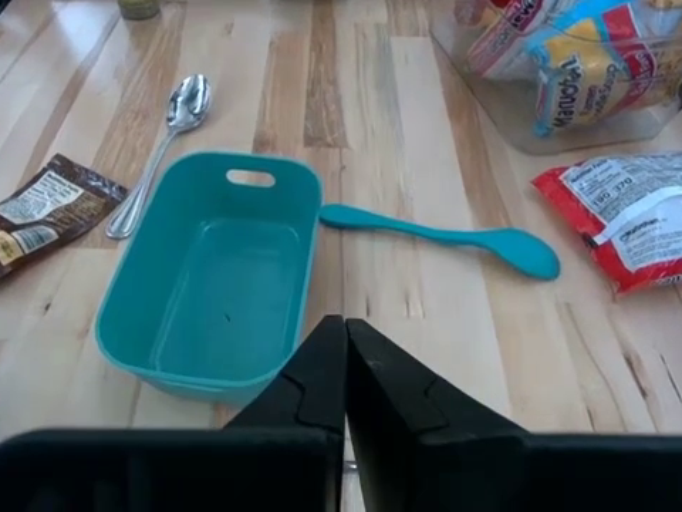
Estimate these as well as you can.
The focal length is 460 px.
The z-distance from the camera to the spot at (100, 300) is 298 mm.
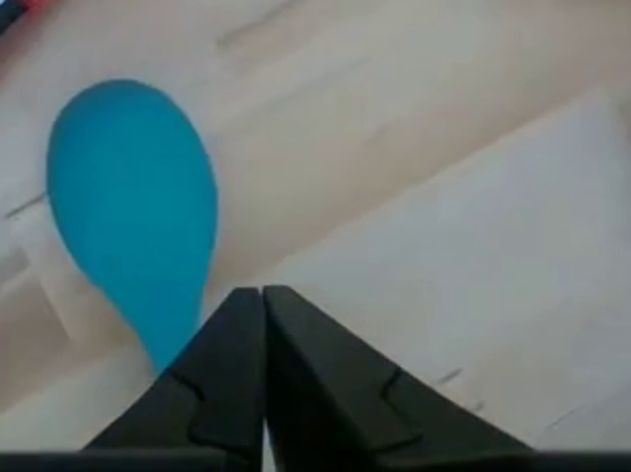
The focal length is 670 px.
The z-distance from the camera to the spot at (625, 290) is 184 mm.
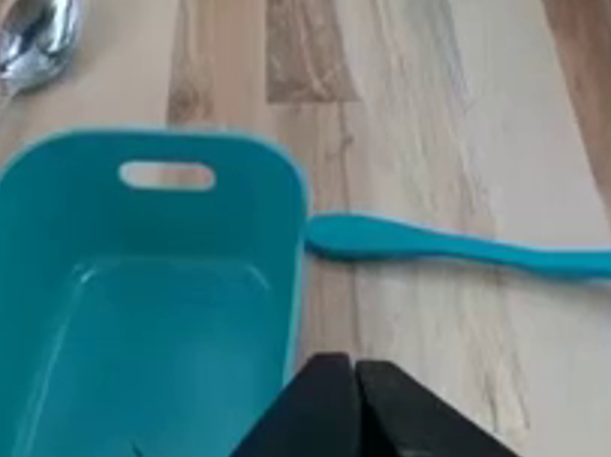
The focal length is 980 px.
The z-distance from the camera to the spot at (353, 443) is 81 mm.
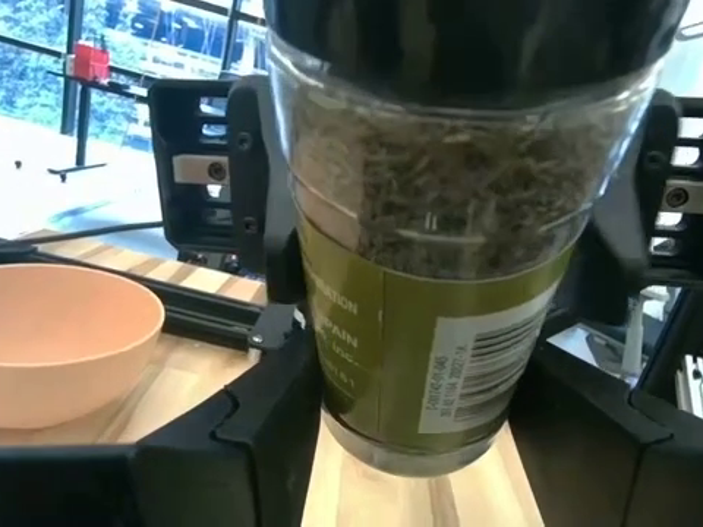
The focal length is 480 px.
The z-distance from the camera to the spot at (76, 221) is 3130 mm.
